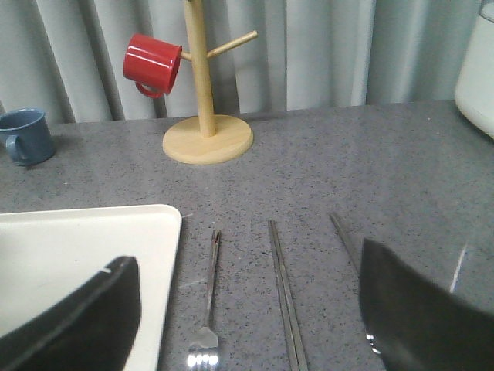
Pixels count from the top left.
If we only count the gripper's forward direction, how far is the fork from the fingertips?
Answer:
0.158 metres in the pointing direction.
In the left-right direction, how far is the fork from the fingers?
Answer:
0.040 metres to the left to line up with the fork.
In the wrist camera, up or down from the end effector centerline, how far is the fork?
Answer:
That's 0.184 metres down, gripper frame.
